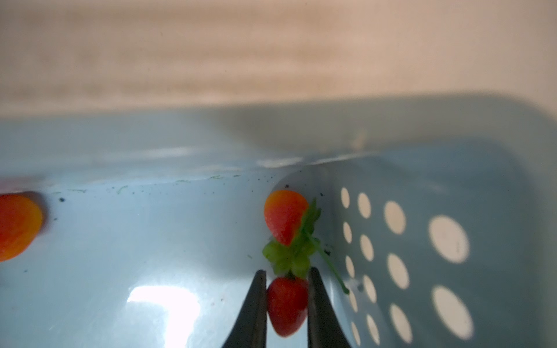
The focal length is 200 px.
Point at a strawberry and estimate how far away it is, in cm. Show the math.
Location: (287, 204)
Edges: (272, 234), (294, 191)
Span in the image = sqrt((294 - 272)^2 + (234 - 191)^2) = 48 px
True span ≈ 2.5 cm
Depth = focal length * true span / span in the image = 200 * 2.5 / 48 = 10.4 cm
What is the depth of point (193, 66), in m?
0.104
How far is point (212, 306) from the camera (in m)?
0.105
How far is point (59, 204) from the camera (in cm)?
9.6
